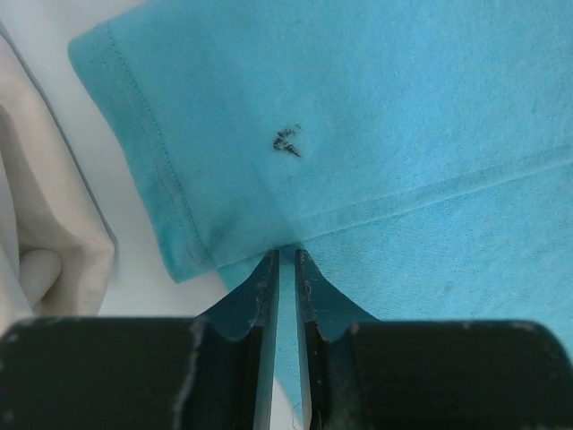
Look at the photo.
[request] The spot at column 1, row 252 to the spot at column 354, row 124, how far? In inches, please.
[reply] ~5.4 inches
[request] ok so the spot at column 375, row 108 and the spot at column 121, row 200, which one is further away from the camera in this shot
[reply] The spot at column 121, row 200
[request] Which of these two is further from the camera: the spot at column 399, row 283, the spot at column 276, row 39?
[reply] The spot at column 399, row 283
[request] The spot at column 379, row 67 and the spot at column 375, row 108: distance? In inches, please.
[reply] ~0.5 inches
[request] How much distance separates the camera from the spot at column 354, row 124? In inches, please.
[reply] ~5.1 inches
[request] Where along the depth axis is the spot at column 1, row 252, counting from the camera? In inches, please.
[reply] ~5.0 inches
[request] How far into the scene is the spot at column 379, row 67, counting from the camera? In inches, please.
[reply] ~4.6 inches
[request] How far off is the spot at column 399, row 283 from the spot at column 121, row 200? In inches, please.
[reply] ~5.1 inches
